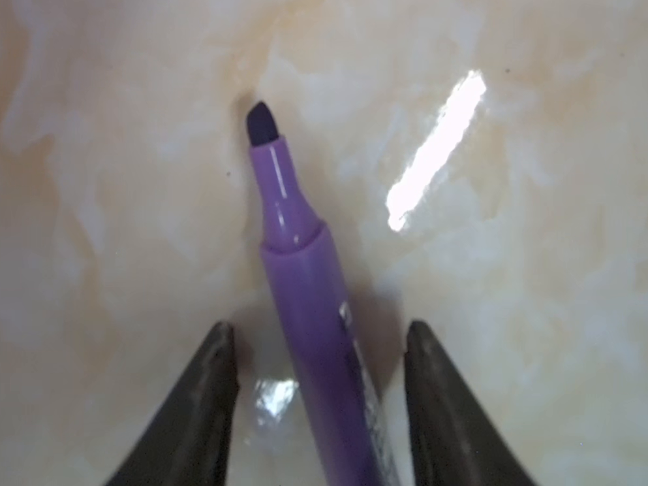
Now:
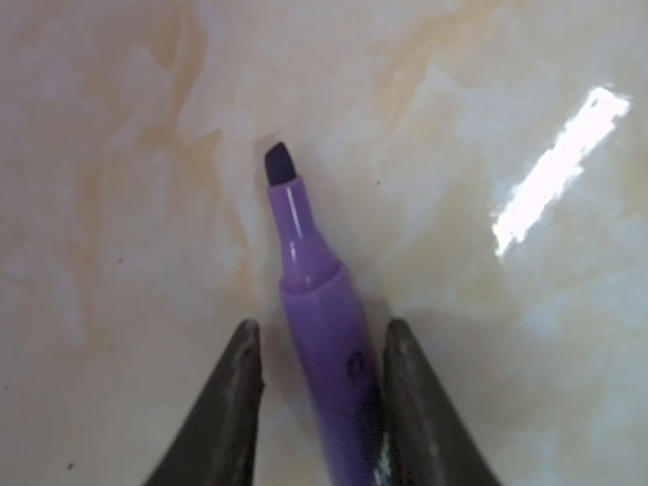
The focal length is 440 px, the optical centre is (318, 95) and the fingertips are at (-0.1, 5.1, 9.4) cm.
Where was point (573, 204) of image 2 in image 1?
[408, 174]
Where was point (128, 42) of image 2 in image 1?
out of view
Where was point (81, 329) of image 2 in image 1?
out of view
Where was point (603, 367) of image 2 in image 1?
[442, 316]
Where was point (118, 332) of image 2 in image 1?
out of view
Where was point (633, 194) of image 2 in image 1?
[458, 161]
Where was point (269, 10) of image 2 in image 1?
[98, 3]
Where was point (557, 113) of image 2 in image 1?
[389, 92]
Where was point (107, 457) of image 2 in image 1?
out of view
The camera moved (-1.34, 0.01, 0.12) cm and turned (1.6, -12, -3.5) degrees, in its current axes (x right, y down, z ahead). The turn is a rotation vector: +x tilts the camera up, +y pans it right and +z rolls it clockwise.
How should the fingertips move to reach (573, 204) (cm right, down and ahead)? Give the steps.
Same point in image 1: (408, 174)
Lens distortion: small
With the camera's turn undone = (408, 174) rotated by (-1.6, 12, 3.5) degrees = (505, 201)
Shift in x = 505 - 573 = -68 px
Pixels from centre = 505 - 318 = 187 px
Depth = (focal length * move right - pixels from centre * move ahead) / shift = (440 * (-1.34) - 187 * 0.12) / (-68) = (-589.6 - 22.44) / (-68) = -612.04 / (-68) = 9.0 cm
Right of the camera = (x - centre x) * depth / focal length = (573 - 318) * 9.0 / 440 = 5.2 cm
Down from the camera = (y - centre y) * depth / focal length = (204 - 95) * 9.0 / 440 = 2.2 cm
Offset = (right, down, depth) - fingertips = (5.2, 2.2, 9.0) - (-0.1, 5.1, 9.4) = (5.3, -2.9, -0.4) cm
Between the fingers? no
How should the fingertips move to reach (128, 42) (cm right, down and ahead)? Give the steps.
Same point in image 1: out of view, so can't triangulate
Depth by eye ≈ 10.1 cm
Right of the camera = (x - centre x) * depth / focal length = (128 - 318) * 10.1 / 440 = -4.4 cm
Down from the camera = (y - centre y) * depth / focal length = (42 - 95) * 10.1 / 440 = -1.2 cm
Offset = (right, down, depth) - fingertips = (-4.4, -1.2, 10.1) - (-0.1, 5.1, 9.4) = (-4.3, -6.3, 0.7) cm
Between the fingers? no
